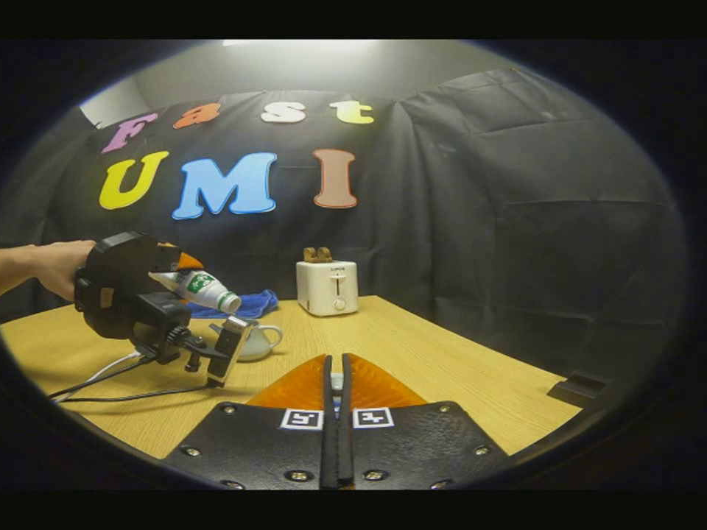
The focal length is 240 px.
So how far away from us is the white toaster @ (328,287) in this picture? In cm, please. ~54.1 cm
Compute the norm of the vector from the blue cloth @ (250,303) to the wooden table @ (438,368). In cm, please. ~48.8 cm
What's the distance from my viewpoint to the spot at pixel (166,413)? In cm, please. ~12.8 cm
I want to know how far the blue cloth @ (250,303) is from the camera. In cm, please. ~56.6 cm
